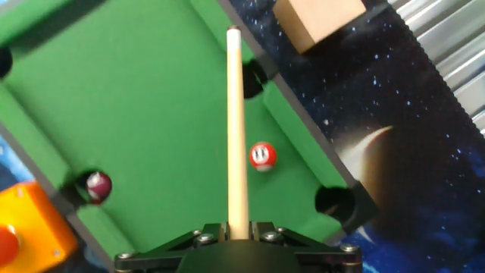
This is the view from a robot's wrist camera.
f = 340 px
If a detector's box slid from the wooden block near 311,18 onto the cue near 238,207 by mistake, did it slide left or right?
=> Left.
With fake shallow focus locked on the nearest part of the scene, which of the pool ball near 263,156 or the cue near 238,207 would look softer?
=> The pool ball.
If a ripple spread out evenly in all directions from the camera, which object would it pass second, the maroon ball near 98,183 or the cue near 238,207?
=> The maroon ball.
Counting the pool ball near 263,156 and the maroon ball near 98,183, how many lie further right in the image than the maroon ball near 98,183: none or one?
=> One.
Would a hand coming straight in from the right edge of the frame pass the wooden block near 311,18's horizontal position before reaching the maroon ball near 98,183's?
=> Yes.
